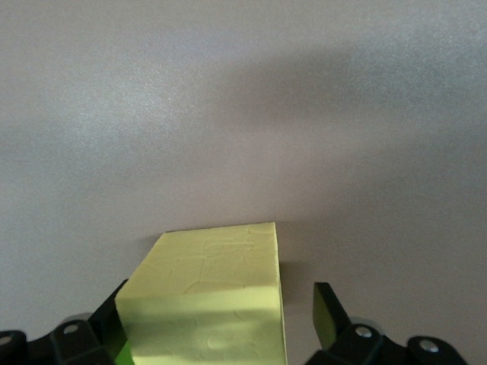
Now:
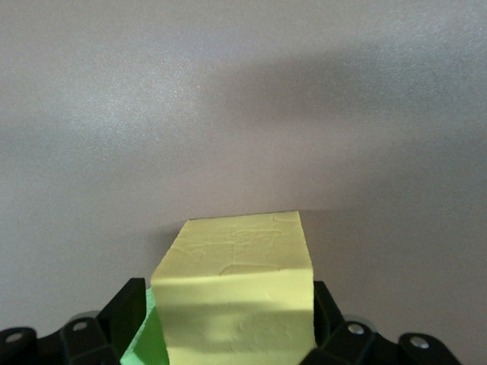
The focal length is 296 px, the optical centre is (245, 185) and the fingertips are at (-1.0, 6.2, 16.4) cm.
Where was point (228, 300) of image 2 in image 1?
[194, 318]
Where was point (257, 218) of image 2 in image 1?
[232, 230]
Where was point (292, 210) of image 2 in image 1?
[269, 221]
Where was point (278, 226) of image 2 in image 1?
[252, 238]
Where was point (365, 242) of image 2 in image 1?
[344, 252]
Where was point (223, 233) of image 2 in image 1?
[196, 246]
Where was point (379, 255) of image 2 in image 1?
[359, 265]
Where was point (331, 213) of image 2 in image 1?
[308, 223]
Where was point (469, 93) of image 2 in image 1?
[466, 91]
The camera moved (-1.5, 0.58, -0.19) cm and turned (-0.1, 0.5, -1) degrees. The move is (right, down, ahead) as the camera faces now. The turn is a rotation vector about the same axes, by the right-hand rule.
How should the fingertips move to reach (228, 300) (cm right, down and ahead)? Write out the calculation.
Match in image 1: (194, 318)
Lens distortion: small
Corrected for the turn = (194, 318) rotated by (0.1, -0.5, 1) degrees = (189, 317)
Disparity in x = 189 − 228 = -39 px
Pixels from centre = 189 − 245 = -56 px
Depth = (focal length × move right − pixels from centre × move ahead) ÷ disparity = (296 × (-1.5) − (-56) × (-0.19)) ÷ (-39) = (-444 − 10.64) ÷ (-39) = -454.64 ÷ (-39) = 11.7 cm
Right of the camera = (x − centre x) × depth ÷ focal length = (228 − 245) × 11.7 ÷ 296 = -0.7 cm
Down from the camera = (y − centre y) × depth ÷ focal length = (300 − 185) × 11.7 ÷ 296 = 4.5 cm
Offset = (right, down, depth) − fingertips = (-0.7, 4.5, 11.7) − (-1.0, 6.2, 16.4) = (0.3, -1.7, -4.7) cm
Would the fingertips close on that exact spot? no
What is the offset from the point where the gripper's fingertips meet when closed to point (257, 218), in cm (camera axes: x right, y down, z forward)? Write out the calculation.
Match in image 1: (232, 230)
Lens distortion: small
Corrected for the turn = (232, 230) rotated by (0.1, -0.5, 1) degrees = (229, 229)
Disparity in x = 229 − 257 = -28 px
Pixels from centre = 229 − 245 = -16 px
Depth = (focal length × move right − pixels from centre × move ahead) ÷ disparity = (296 × (-1.5) − (-16) × (-0.19)) ÷ (-28) = (-444 − 3.04) ÷ (-28) = -447.04 ÷ (-28) = 16.0 cm
Right of the camera = (x − centre x) × depth ÷ focal length = (257 − 245) × 16.0 ÷ 296 = 0.6 cm
Down from the camera = (y − centre y) × depth ÷ focal length = (218 − 185) × 16.0 ÷ 296 = 1.8 cm
Offset = (right, down, depth) − fingertips = (0.6, 1.8, 16.0) − (-1.0, 6.2, 16.4) = (1.6, -4.4, -0.4) cm
Would the fingertips close on that exact spot? no
